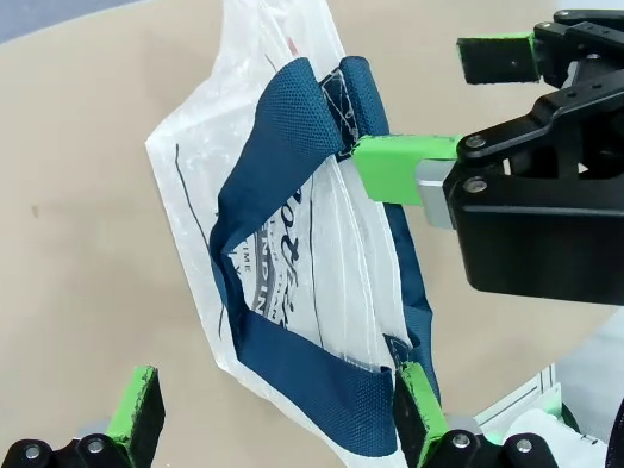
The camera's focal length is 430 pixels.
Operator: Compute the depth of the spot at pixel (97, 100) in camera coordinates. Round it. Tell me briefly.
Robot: 15 inches, roughly.
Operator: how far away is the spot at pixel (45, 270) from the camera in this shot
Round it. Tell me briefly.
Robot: Close to 14 inches.
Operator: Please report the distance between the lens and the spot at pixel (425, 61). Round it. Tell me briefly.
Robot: I'd estimate 20 inches.
